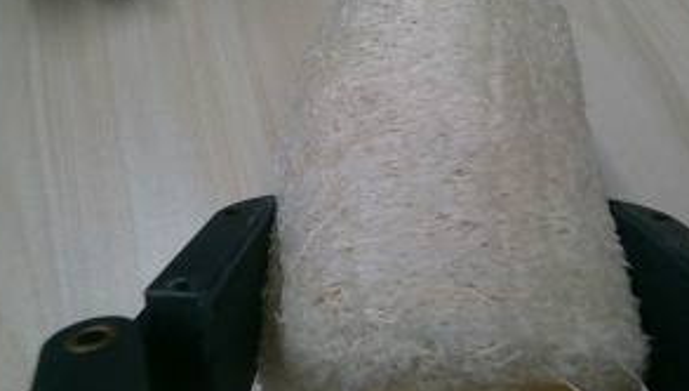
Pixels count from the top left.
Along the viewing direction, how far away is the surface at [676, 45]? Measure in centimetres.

Around 15.0 centimetres.

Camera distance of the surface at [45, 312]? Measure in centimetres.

The camera is 14.0 centimetres from the surface at [45, 312].

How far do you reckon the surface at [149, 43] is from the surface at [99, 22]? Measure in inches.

roughly 0.9 inches

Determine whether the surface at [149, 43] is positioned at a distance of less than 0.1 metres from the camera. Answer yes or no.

No

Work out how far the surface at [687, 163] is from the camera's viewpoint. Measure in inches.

About 5.2 inches from the camera.

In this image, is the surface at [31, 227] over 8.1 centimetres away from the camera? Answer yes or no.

Yes

